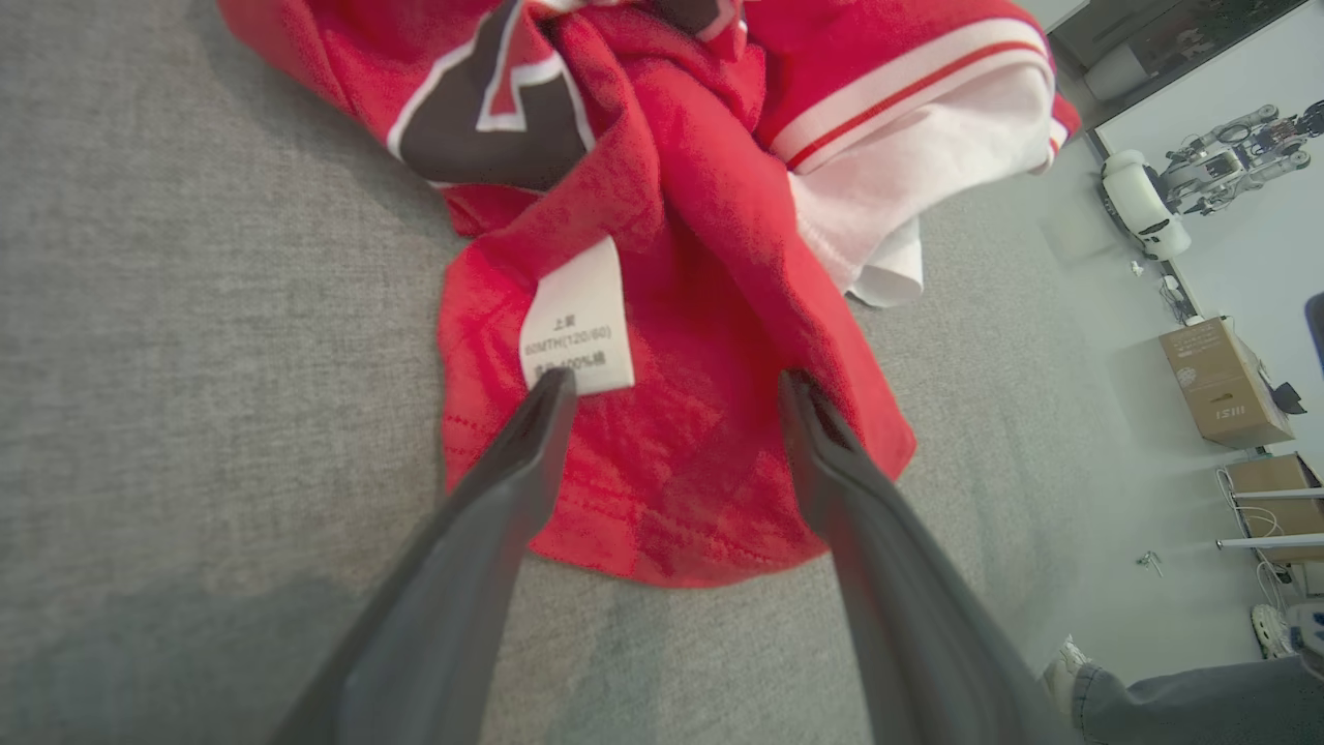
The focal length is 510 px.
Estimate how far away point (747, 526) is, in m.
0.118
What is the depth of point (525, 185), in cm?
10.5
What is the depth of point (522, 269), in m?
0.114
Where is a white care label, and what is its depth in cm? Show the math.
Location: (578, 316)
Opposite edges: (564, 265), (580, 396)
Size in pixels = √((580 − 564)² + (396 − 265)²) = 132 px
Actual size ≈ 2.9 cm
Depth = focal length × actual size ÷ size in pixels = 510 × 2.9 ÷ 132 = 11.2 cm
